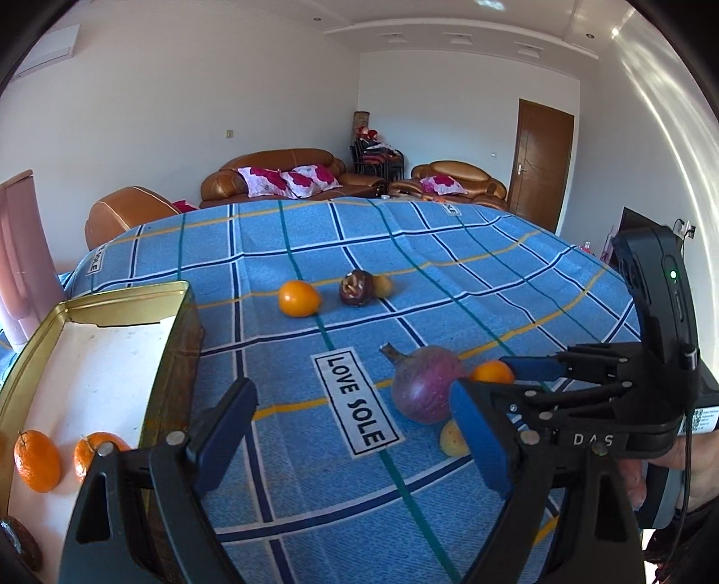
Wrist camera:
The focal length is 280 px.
Does the dark brown wrinkled fruit @ (358, 285) span less than 2 cm in width? Format: JSON
Answer:
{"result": false}
in this photo, which way does the gold tin tray @ (143, 305) have to slide to end up at the dark brown wrinkled fruit @ (358, 285): right or left? Format: JSON
Answer:
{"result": "right"}
